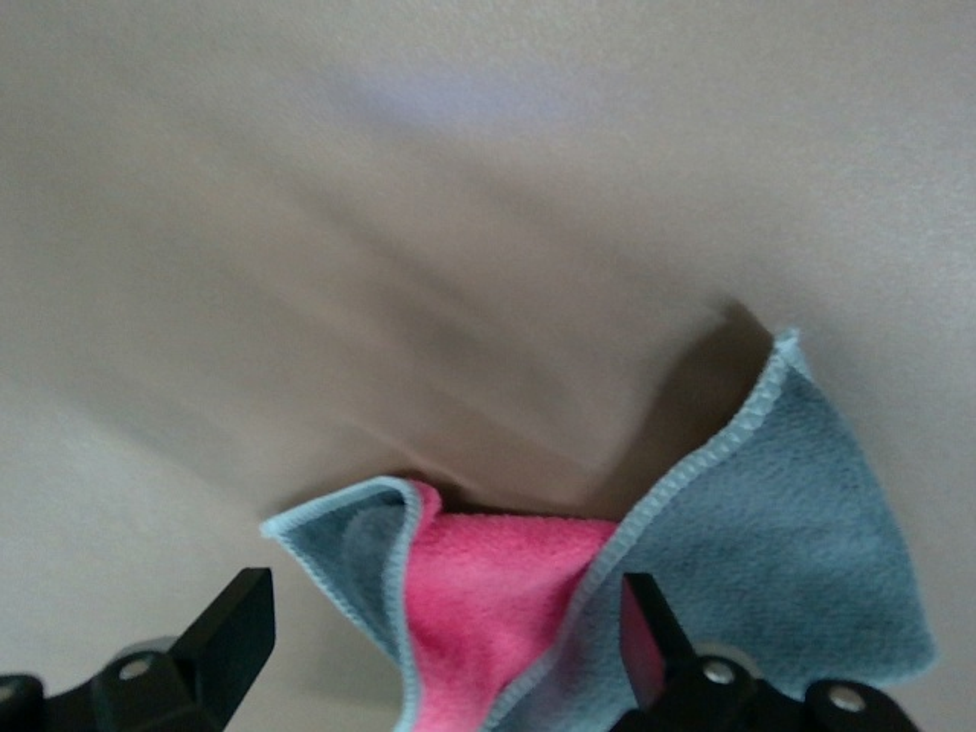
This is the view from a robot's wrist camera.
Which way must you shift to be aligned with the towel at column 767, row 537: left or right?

right

